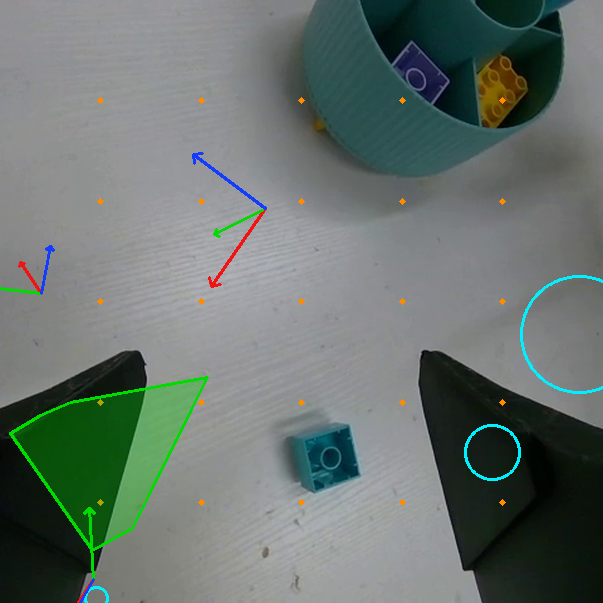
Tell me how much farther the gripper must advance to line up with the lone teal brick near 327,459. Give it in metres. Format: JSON {"estimate_m": 0.03}
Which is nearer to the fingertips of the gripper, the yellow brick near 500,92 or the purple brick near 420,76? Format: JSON {"estimate": "purple brick"}
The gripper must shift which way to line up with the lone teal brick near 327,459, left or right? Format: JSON {"estimate": "right"}
